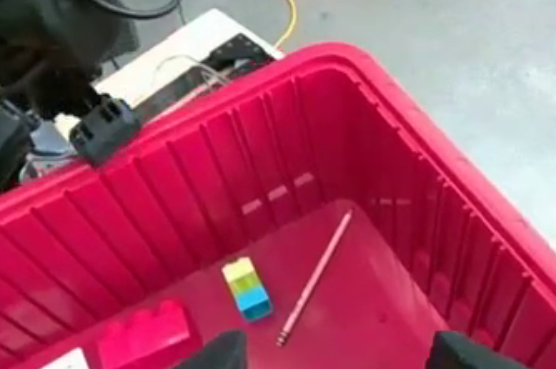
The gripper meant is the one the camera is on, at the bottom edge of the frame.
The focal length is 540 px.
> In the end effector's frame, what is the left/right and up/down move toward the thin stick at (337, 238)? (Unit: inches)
The gripper should go 1.3 inches right and 4.7 inches down.
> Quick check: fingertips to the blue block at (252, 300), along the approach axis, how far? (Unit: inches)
14.8 inches from the fingertips.
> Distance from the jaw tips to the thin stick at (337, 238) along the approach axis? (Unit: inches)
It's 16.9 inches.
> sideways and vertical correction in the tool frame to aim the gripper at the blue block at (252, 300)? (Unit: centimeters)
The sideways and vertical offset from the gripper's axis to the blue block at (252, 300) is 5.0 centimeters left and 16.4 centimeters down.
